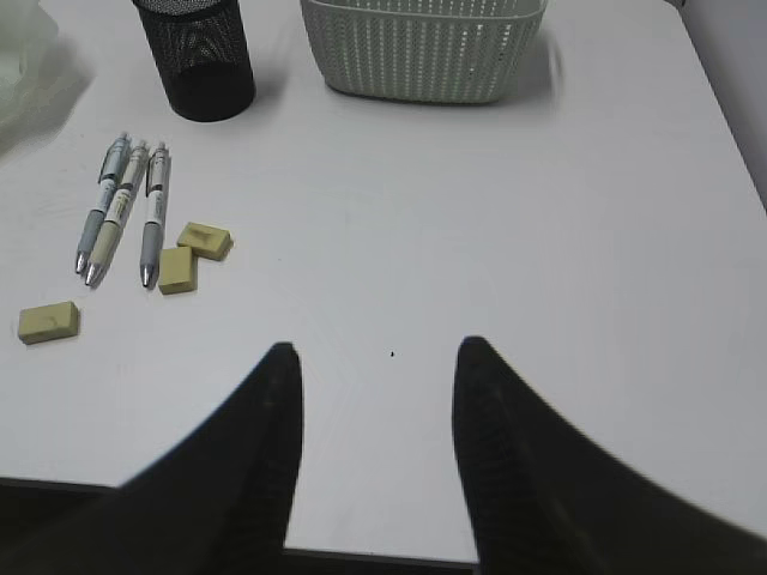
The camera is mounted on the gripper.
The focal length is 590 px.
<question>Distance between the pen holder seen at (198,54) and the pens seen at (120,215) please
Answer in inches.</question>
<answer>Estimated: 5.3 inches.</answer>
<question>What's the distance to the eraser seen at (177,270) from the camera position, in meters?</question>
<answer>The depth is 0.382 meters.</answer>
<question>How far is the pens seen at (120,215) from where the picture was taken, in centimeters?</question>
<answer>That's 42.2 centimeters.</answer>
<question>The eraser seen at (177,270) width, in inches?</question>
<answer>About 0.9 inches across.</answer>
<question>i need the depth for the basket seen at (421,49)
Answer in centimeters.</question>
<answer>The basket seen at (421,49) sits about 45.2 centimeters away.</answer>
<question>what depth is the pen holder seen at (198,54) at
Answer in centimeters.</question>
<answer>44.9 centimeters or so.</answer>
